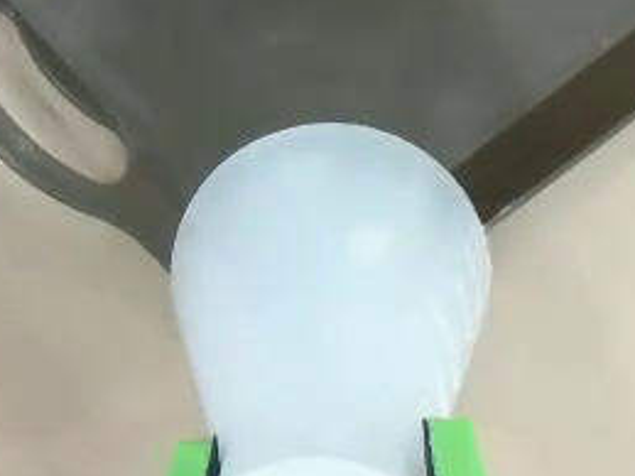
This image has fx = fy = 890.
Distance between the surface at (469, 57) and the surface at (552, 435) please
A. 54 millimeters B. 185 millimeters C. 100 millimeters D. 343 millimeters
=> B.
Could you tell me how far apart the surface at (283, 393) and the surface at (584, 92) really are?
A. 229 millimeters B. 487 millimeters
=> A.
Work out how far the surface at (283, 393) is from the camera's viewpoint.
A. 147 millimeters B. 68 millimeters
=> A.
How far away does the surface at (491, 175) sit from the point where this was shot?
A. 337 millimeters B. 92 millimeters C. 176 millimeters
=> A.
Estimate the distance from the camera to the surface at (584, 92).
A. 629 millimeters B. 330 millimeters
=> B.
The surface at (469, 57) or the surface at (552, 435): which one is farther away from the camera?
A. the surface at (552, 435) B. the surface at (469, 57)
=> A.
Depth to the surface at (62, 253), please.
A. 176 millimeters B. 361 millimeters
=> B.
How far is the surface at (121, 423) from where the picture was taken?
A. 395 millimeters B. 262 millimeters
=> A.
